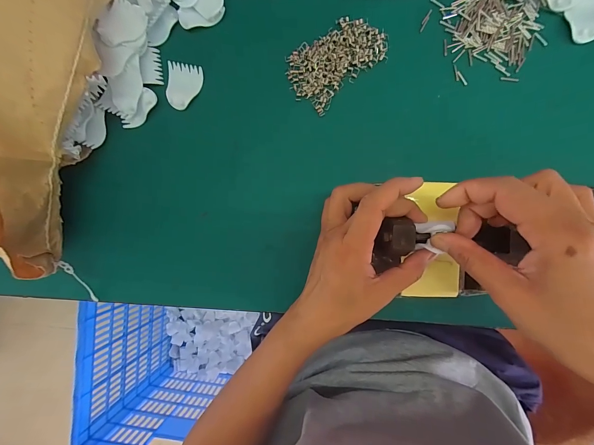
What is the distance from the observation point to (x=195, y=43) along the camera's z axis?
317 mm

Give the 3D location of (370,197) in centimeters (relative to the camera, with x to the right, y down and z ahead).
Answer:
(5.5, -1.9, 21.6)

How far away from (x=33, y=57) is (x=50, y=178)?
10.7 centimetres

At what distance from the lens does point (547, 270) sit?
0.166 meters

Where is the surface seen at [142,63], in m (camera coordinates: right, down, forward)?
(-0.164, -0.169, 0.303)

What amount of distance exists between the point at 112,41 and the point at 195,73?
0.266ft

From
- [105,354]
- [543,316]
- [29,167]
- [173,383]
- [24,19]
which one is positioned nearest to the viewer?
[543,316]

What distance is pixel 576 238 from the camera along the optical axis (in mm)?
156

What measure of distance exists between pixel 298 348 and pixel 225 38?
1.096 feet

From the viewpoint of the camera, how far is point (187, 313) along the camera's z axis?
1.023m

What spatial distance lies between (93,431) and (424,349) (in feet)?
2.762

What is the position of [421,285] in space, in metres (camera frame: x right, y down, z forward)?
(0.123, 0.063, 0.284)

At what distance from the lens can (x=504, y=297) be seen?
7.25 inches

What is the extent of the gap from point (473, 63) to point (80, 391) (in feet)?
3.174

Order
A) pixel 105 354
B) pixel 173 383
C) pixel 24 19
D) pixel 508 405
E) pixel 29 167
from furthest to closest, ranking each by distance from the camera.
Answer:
1. pixel 173 383
2. pixel 105 354
3. pixel 508 405
4. pixel 29 167
5. pixel 24 19

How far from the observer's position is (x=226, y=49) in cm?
32.8

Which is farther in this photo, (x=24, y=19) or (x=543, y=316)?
(x=24, y=19)

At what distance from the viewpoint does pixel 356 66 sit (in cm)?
28.7

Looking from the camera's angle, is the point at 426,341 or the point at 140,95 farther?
the point at 426,341

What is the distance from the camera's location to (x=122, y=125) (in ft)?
1.027

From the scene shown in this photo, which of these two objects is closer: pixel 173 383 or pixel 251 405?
pixel 251 405

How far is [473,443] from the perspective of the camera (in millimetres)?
221

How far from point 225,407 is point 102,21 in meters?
0.406
